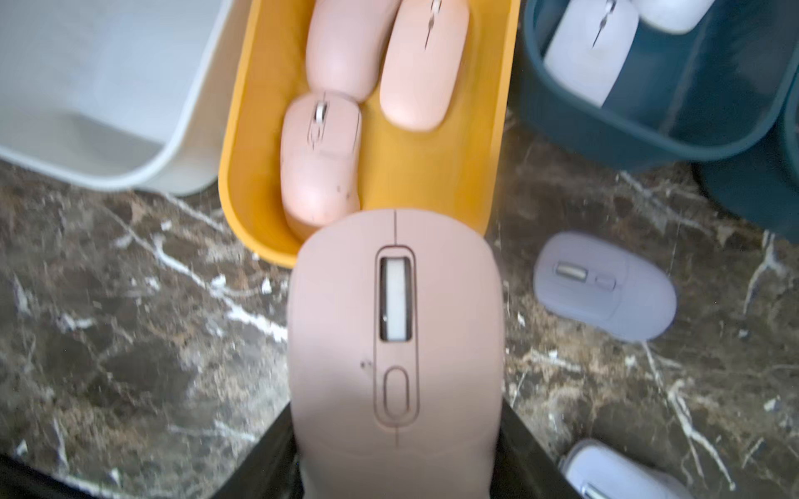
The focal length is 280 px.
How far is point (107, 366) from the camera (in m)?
0.226
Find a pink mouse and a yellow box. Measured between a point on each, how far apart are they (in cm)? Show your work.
Pink mouse: at (395, 328), depth ≈ 7.0 cm
Yellow box: at (233, 172), depth ≈ 17.3 cm
Difference in the image plane ≈ 11.9 cm
Depth difference = 17.3 - 7.0 = 10.3 cm
Total distance = sqrt(difference in the image plane^2 + depth difference^2) = sqrt(11.9^2 + 10.3^2) = 15.7 cm
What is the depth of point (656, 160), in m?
0.188
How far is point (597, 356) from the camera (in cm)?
22.5
